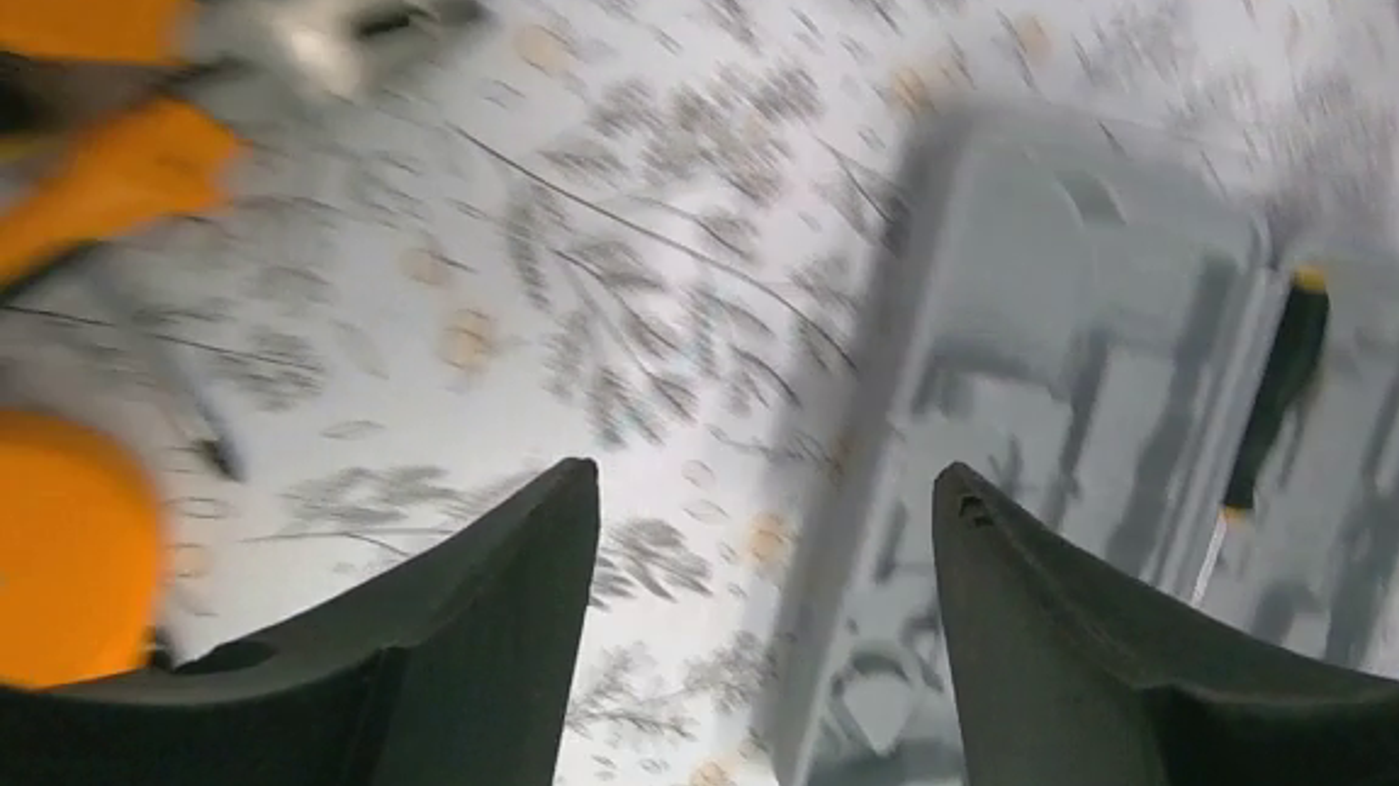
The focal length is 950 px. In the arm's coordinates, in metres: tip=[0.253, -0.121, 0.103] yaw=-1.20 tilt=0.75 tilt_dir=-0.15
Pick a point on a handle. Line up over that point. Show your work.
Handle: pixel (142, 169)
Spot straight below the gripper: (605, 358)
Error right in the image: about -0.087 m
Error up in the image: about 0.048 m
Image right, in the arm's axes = (cos(yaw), sin(yaw)) = (cos(-1.20), sin(-1.20)) = (0.362, -0.932)
Image up, in the arm's axes = (-sin(yaw), cos(yaw)) = (0.932, 0.362)
Move = error right * image right + error up * image up = -0.087 * (0.362, -0.932) + 0.048 * (0.932, 0.362) = (0.013, 0.098) m
Target = tip + move = (0.253, -0.121) + (0.013, 0.098) = (0.266, -0.023) m
Distance to move = sqrt(0.013^2 + 0.098^2) = 0.099 m
Lined up already (within 0.02 m)? 0.099 >= 0.02, so no
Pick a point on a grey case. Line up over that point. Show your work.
Grey case: pixel (1079, 305)
Spot straight below the gripper: (605, 358)
Error right in the image: about 0.147 m
Error up in the image: about 0.003 m
Image right, in the arm's axes = (cos(yaw), sin(yaw)) = (cos(-1.20), sin(-1.20)) = (0.362, -0.932)
Image up, in the arm's axes = (-sin(yaw), cos(yaw)) = (0.932, 0.362)
Move = error right * image right + error up * image up = 0.147 * (0.362, -0.932) + 0.003 * (0.932, 0.362) = (0.056, -0.136) m
Target = tip + move = (0.253, -0.121) + (0.056, -0.136) = (0.309, -0.257) m
Distance to move = sqrt(0.056^2 + (-0.136)^2) = 0.147 m
Lined up already (within 0.02 m)? 0.147 >= 0.02, so no
